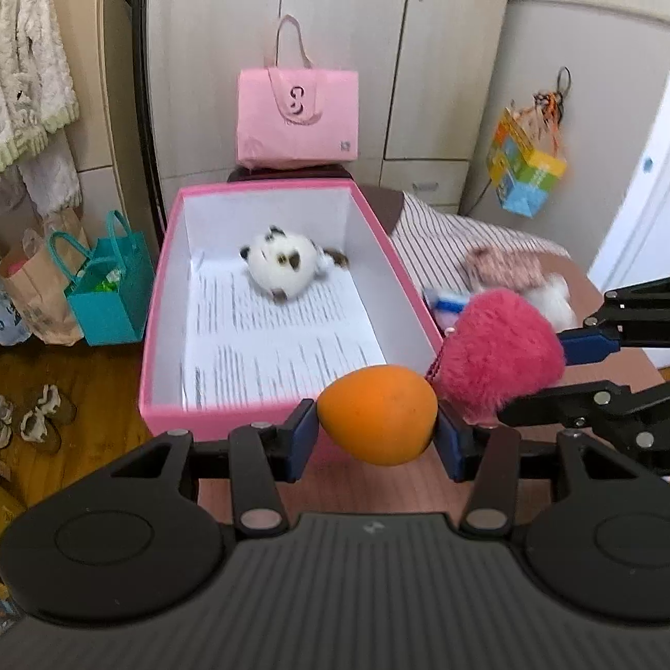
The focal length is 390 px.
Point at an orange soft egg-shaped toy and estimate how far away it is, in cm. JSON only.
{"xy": [376, 413], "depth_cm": 12.9}
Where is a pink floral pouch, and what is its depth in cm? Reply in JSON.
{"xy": [509, 267], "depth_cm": 44.8}
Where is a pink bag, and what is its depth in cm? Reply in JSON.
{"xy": [297, 119], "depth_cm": 86.7}
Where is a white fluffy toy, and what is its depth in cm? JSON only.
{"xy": [554, 299], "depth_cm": 41.7}
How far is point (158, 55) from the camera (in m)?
0.698
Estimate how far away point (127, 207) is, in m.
1.061
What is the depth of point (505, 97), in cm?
104.7
